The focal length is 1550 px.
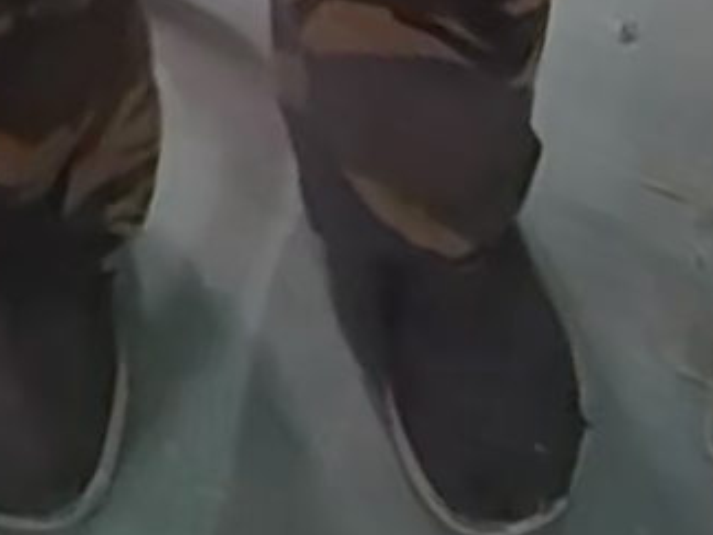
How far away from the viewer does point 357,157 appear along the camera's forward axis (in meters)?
0.771

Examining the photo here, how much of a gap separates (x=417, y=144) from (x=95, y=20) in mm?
169

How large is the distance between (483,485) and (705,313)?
0.205 metres

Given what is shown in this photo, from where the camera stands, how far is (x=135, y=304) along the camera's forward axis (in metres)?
0.887

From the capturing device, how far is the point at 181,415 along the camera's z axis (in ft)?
2.861

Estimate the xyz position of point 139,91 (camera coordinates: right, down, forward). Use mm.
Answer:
(-114, -92, 820)

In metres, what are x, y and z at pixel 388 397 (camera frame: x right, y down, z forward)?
(0.018, 0.073, 0.867)

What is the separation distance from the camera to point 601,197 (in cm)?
98.7

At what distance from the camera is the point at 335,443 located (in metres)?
0.873

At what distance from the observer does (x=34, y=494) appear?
80.8 cm

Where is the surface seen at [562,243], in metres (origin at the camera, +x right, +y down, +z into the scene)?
(0.128, -0.015, 0.969)

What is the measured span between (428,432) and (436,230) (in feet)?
0.346

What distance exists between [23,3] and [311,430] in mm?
297

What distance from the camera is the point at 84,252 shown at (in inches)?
32.30

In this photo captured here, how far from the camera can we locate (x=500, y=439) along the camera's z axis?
799mm

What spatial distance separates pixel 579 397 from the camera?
0.883 m

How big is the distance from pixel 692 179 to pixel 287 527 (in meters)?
0.331
